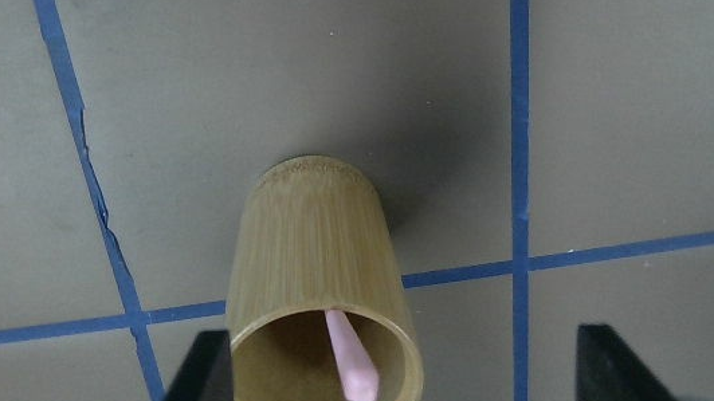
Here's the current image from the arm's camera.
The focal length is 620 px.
Sideways, where's the cylinder at pixel <314, 251> compared to the fingertips?
A: right: 2.9 centimetres B: left: 2.9 centimetres
B

how far do the fingers have to go forward to get to the cylinder at pixel <314, 251>
A: 10.3 centimetres B: 5.8 centimetres
A

